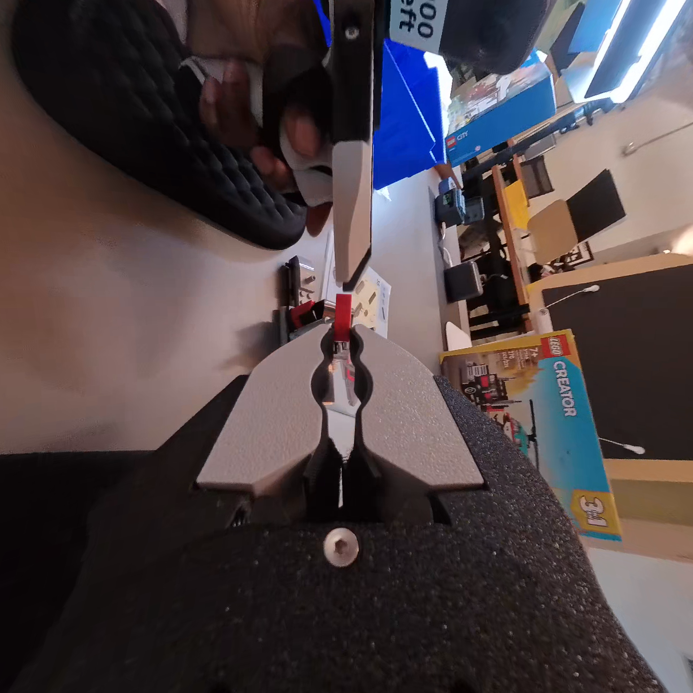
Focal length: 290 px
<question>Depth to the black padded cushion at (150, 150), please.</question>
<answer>16.8 cm</answer>
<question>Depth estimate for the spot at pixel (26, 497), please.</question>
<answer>10.6 cm</answer>
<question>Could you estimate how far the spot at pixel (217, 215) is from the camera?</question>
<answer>20.6 cm</answer>
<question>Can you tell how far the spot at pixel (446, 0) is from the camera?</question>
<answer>14.2 cm</answer>
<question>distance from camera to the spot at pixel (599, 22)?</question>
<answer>68.2 cm</answer>
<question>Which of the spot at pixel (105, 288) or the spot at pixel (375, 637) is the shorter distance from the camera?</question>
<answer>The spot at pixel (375, 637)</answer>
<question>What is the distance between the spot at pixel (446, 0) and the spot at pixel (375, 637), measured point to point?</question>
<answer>23.7 cm</answer>
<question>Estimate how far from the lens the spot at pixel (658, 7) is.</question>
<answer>52.1 cm</answer>
